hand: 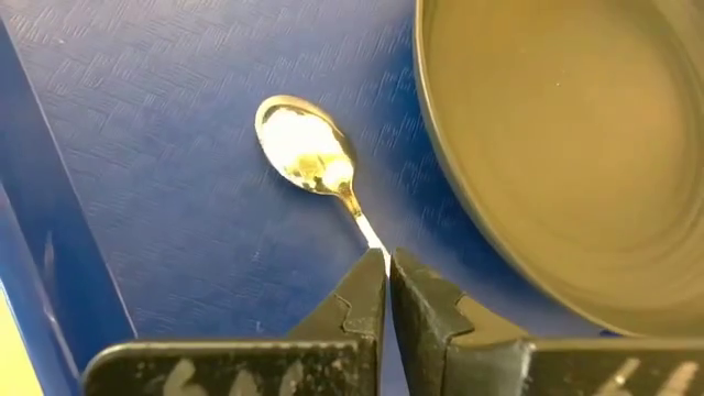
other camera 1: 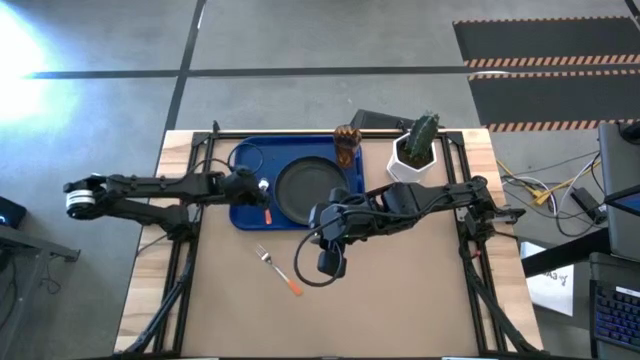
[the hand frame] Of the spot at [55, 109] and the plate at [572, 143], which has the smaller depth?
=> From the camera's viewpoint, the closer of the spot at [55, 109] and the plate at [572, 143] is the spot at [55, 109].
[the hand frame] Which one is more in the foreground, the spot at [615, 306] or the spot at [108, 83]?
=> The nearer to the camera, of the spot at [615, 306] and the spot at [108, 83], is the spot at [108, 83].
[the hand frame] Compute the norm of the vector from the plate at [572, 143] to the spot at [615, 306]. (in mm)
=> The vector from the plate at [572, 143] to the spot at [615, 306] has a length of 87mm.
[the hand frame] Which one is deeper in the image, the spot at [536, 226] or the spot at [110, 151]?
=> As for the spot at [110, 151] and the spot at [536, 226], the farther away is the spot at [536, 226].
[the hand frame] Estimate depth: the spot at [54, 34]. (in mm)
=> By my estimate, the spot at [54, 34] is 144mm from the camera.
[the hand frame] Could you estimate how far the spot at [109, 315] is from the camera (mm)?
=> The camera is separated from the spot at [109, 315] by 131mm.
